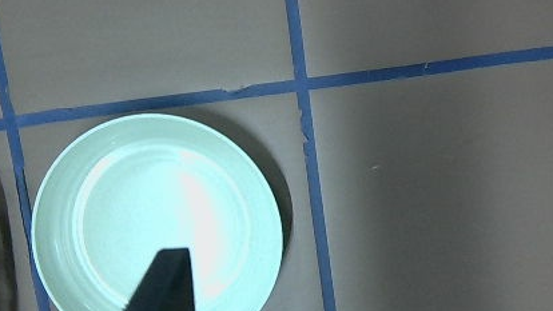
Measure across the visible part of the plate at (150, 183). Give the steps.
Physical size ≈ 19.7 cm
Edge pixels: (36, 197), (279, 259)
Size in pixels = √((279 - 36)² + (259 - 197)²) = 251 px
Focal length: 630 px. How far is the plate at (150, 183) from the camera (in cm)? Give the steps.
Distance = focal length × physical size / size in pixels = 630 × 19.7 / 251 = 49.4 cm
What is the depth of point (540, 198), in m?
0.506
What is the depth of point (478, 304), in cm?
51.8
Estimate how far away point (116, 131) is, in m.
0.487
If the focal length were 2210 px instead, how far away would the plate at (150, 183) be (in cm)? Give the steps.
Distance = focal length × physical size / size in pixels = 2210 × 19.7 / 251 = 173.5 cm
